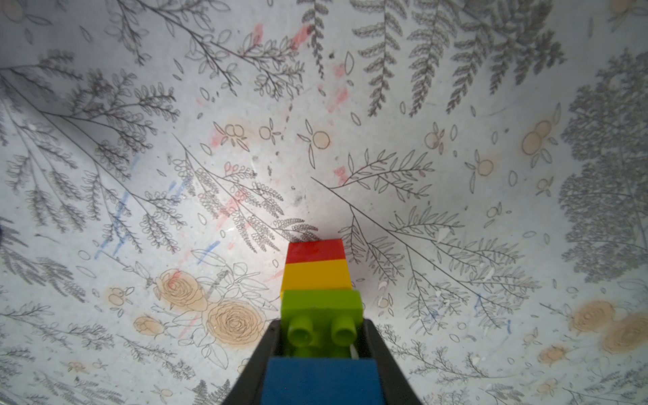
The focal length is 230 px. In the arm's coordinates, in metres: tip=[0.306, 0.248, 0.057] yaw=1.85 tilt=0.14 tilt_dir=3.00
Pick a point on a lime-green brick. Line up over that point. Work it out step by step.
Lime-green brick: pixel (321, 303)
Where the gripper would land: (322, 331)
Offset right in the image: about -0.001 m
Offset up in the image: about 0.016 m
Image right, in the arm's axes = (cos(yaw), sin(yaw)) = (cos(1.85), sin(1.85)) = (-0.276, 0.961)
Image up, in the arm's axes = (-sin(yaw), cos(yaw)) = (-0.961, -0.276)
Move = offset right * image right + offset up * image up = -0.001 * (-0.276, 0.961) + 0.016 * (-0.961, -0.276) = (-0.015, -0.005) m
Goal = tip + move = (0.306, 0.248) + (-0.015, -0.005) = (0.291, 0.243) m
Distance to move = sqrt((-0.015)^2 + (-0.005)^2) = 0.016 m
Already lined up (within 0.02 m)? 0.016 < 0.02, so yes
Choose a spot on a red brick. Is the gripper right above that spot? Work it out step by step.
Red brick: pixel (314, 250)
Where the gripper would land: (322, 331)
Offset right in the image: about -0.003 m
Offset up in the image: about 0.015 m
Image right, in the arm's axes = (cos(yaw), sin(yaw)) = (cos(1.85), sin(1.85)) = (-0.276, 0.961)
Image up, in the arm's axes = (-sin(yaw), cos(yaw)) = (-0.961, -0.276)
Move = offset right * image right + offset up * image up = -0.003 * (-0.276, 0.961) + 0.015 * (-0.961, -0.276) = (-0.014, -0.007) m
Goal = tip + move = (0.306, 0.248) + (-0.014, -0.007) = (0.292, 0.241) m
Distance to move = sqrt((-0.014)^2 + (-0.007)^2) = 0.016 m
Lined up (within 0.02 m)? 0.016 < 0.02, so yes
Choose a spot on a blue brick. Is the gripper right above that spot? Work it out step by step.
Blue brick: pixel (321, 379)
Where the gripper would land: (322, 331)
Offset right in the image: about -0.002 m
Offset up in the image: about 0.014 m (measured parallel to the ground, though from here the point appears below the landing spot)
Image right, in the arm's axes = (cos(yaw), sin(yaw)) = (cos(1.85), sin(1.85)) = (-0.276, 0.961)
Image up, in the arm's axes = (-sin(yaw), cos(yaw)) = (-0.961, -0.276)
Move = offset right * image right + offset up * image up = -0.002 * (-0.276, 0.961) + 0.014 * (-0.961, -0.276) = (-0.013, -0.006) m
Goal = tip + move = (0.306, 0.248) + (-0.013, -0.006) = (0.293, 0.242) m
Distance to move = sqrt((-0.013)^2 + (-0.006)^2) = 0.014 m
Lined up (within 0.02 m)? 0.014 < 0.02, so yes
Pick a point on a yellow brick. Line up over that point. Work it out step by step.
Yellow brick: pixel (316, 277)
Where the gripper would land: (322, 331)
Offset right in the image: about -0.002 m
Offset up in the image: about 0.014 m
Image right, in the arm's axes = (cos(yaw), sin(yaw)) = (cos(1.85), sin(1.85)) = (-0.276, 0.961)
Image up, in the arm's axes = (-sin(yaw), cos(yaw)) = (-0.961, -0.276)
Move = offset right * image right + offset up * image up = -0.002 * (-0.276, 0.961) + 0.014 * (-0.961, -0.276) = (-0.013, -0.006) m
Goal = tip + move = (0.306, 0.248) + (-0.013, -0.006) = (0.293, 0.242) m
Distance to move = sqrt((-0.013)^2 + (-0.006)^2) = 0.014 m
Already lined up (within 0.02 m)? 0.014 < 0.02, so yes
